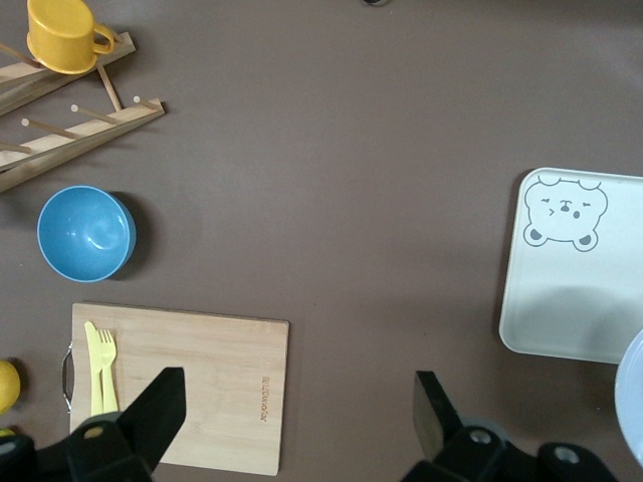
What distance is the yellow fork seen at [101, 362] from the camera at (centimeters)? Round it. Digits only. 59
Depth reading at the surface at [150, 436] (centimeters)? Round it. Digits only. 12
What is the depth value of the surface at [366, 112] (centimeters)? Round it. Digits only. 56
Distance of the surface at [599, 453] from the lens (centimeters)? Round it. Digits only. 57
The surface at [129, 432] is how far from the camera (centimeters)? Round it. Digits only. 11
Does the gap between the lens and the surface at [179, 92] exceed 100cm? No
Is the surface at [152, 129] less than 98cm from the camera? Yes
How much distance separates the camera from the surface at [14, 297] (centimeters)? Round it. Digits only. 61
